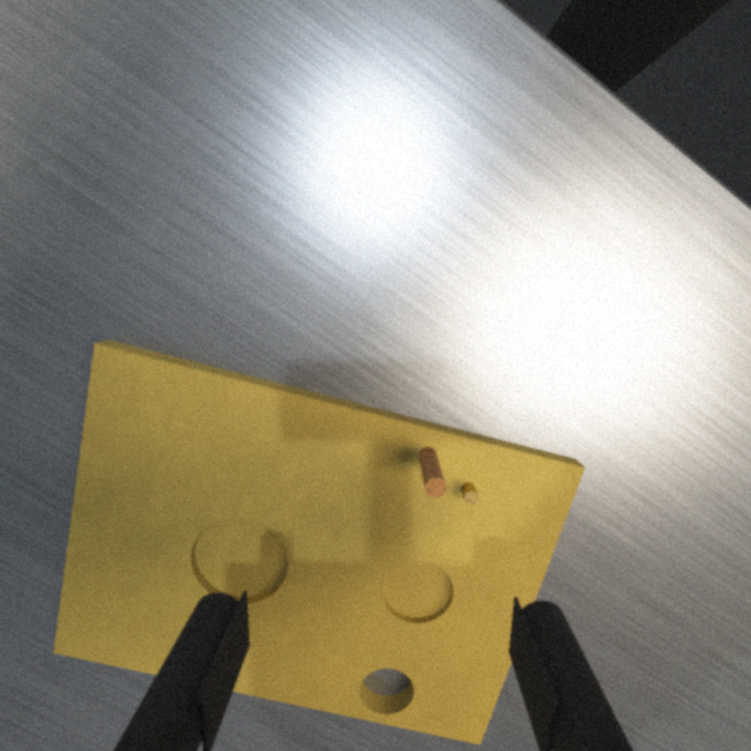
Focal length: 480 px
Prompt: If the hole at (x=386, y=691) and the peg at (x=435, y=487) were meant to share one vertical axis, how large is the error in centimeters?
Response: 10.1

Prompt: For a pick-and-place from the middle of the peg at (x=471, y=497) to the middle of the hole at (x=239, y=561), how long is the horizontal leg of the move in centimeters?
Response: 8.9

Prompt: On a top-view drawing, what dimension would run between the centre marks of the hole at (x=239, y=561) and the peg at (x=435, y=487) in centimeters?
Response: 8.1

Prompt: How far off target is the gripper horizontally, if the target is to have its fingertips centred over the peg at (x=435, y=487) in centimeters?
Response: 2.6

